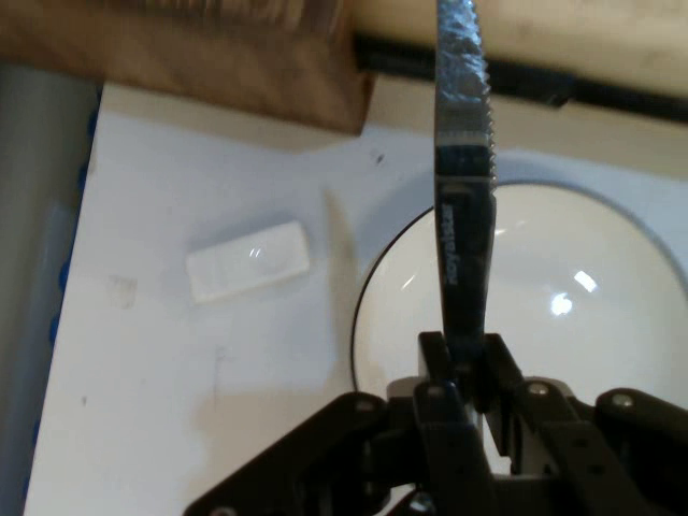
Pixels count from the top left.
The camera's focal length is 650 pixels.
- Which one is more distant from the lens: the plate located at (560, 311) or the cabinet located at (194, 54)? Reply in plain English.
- Of the plate located at (560, 311) and the cabinet located at (194, 54), the camera is farther from the plate.
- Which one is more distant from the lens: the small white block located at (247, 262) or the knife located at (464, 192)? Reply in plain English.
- Of the small white block located at (247, 262) and the knife located at (464, 192), the camera is farther from the small white block.
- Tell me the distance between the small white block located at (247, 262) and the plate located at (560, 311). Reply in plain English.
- The estimated distance from the plate located at (560, 311) to the small white block located at (247, 262) is 18.2 centimeters.
